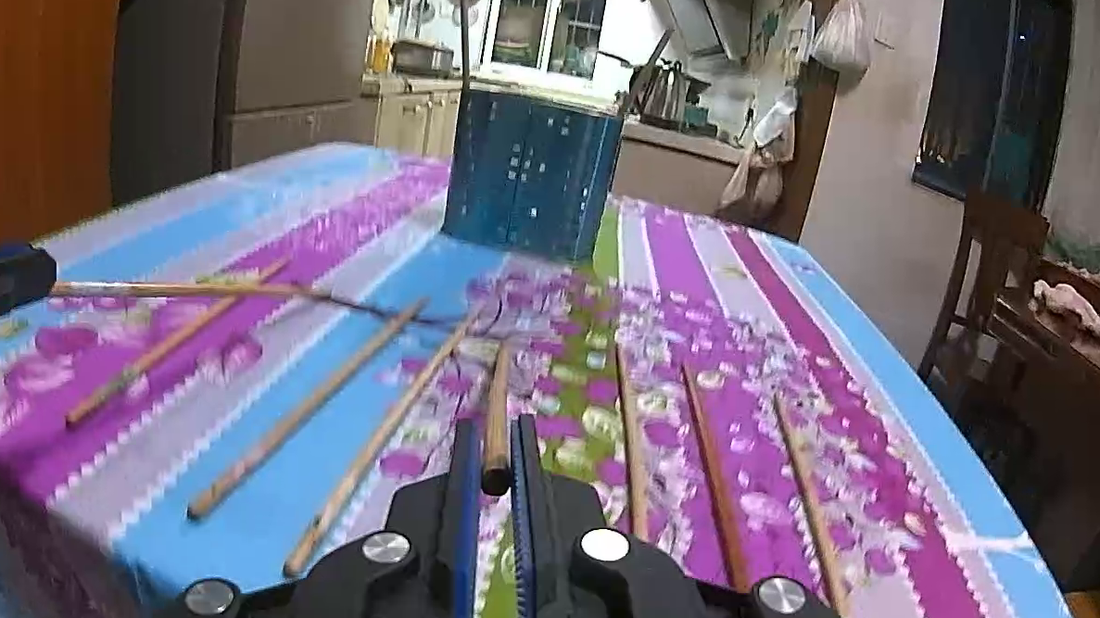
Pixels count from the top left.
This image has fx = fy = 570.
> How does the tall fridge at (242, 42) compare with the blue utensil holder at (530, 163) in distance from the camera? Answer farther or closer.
farther
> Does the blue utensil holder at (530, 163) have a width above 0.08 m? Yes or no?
yes
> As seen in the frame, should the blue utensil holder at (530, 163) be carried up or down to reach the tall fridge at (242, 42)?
up
